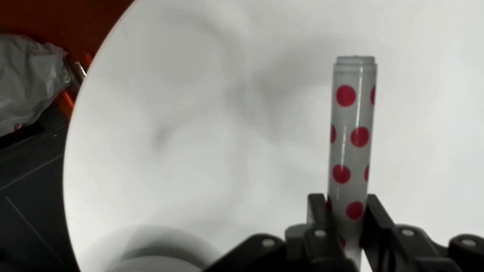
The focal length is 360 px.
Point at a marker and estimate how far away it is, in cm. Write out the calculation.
Location: (350, 147)
Endpoints: (329, 161), (369, 164)
Span in pixels = sqrt((369 - 329)**2 + (164 - 161)**2) = 40 px
Actual span ~ 1.6 cm
Distance = focal length * actual span / span in pixels = 360 * 1.6 / 40 = 14.4 cm
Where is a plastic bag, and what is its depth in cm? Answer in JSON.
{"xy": [4, 93], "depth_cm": 86.4}
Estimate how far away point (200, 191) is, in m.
0.37
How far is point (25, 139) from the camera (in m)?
1.03
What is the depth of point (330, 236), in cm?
12.5
